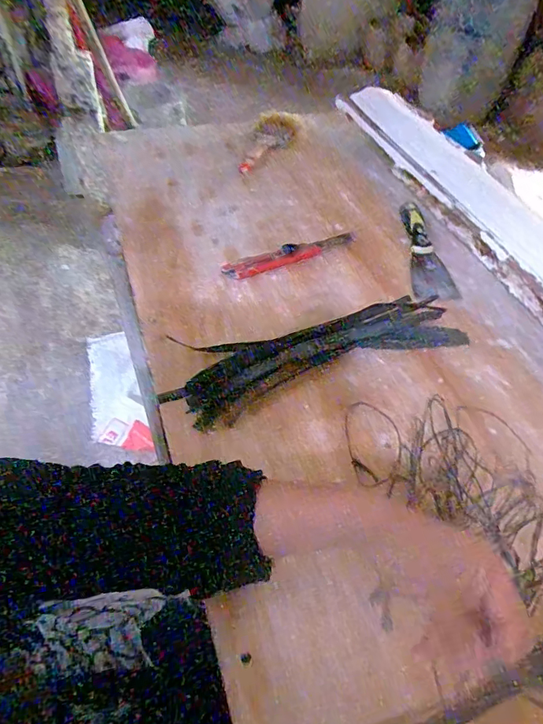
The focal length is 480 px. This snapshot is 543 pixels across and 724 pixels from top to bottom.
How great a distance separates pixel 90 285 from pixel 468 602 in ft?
5.63

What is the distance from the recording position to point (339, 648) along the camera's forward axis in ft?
1.15

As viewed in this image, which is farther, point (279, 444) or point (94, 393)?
point (94, 393)

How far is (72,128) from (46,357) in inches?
37.45

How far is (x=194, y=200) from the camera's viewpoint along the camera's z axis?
722 mm

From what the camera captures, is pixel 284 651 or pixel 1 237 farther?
pixel 1 237

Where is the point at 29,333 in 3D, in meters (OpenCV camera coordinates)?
(-0.824, -0.098, 1.627)

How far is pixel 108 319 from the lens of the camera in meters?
1.67

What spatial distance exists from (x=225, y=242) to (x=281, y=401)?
0.28 m

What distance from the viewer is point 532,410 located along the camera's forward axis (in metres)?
0.50

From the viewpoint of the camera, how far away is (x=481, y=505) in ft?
1.36

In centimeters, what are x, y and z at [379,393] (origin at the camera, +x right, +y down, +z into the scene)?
(11.7, 3.4, 51.5)

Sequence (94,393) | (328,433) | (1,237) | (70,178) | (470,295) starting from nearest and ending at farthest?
(328,433) → (470,295) → (94,393) → (1,237) → (70,178)

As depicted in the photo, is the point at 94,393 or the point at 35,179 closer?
the point at 94,393

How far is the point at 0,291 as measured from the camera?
5.685 ft

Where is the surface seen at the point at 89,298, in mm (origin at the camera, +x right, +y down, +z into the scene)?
(-667, -232, 1750)

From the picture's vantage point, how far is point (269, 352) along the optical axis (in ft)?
1.69

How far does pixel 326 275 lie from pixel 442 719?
0.47 m

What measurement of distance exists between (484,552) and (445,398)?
0.16 metres

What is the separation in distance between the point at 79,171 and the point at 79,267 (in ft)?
1.52

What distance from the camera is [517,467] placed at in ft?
1.48

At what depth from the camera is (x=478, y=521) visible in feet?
1.33

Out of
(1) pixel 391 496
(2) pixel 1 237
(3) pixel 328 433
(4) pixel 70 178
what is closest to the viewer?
(1) pixel 391 496
